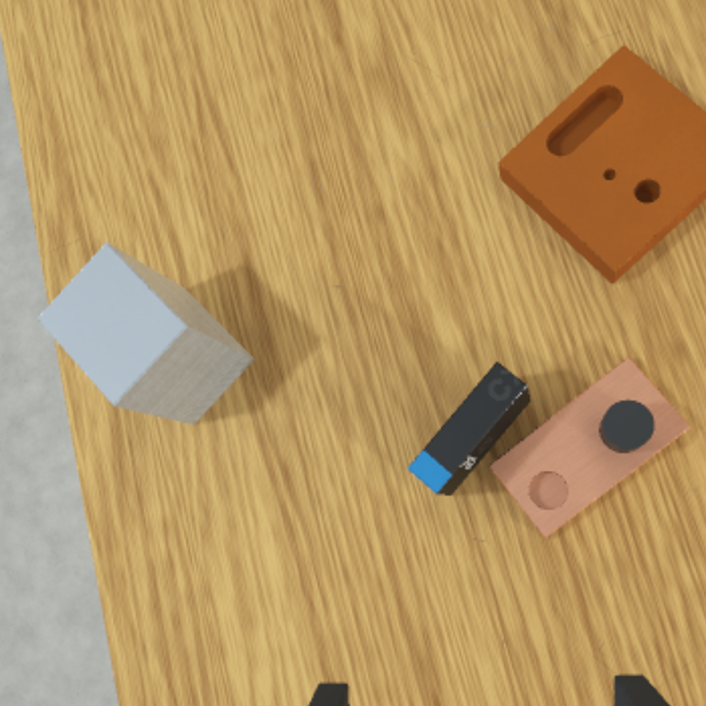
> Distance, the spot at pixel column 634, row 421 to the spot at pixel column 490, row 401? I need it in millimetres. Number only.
58
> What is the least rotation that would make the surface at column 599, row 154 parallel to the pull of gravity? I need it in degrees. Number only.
90
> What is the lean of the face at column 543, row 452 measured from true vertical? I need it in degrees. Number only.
90
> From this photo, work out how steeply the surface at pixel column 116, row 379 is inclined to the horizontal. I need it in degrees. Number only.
0
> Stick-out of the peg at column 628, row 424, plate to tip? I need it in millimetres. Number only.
22
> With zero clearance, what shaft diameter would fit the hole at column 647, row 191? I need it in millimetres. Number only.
11
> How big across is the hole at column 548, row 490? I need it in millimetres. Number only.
17
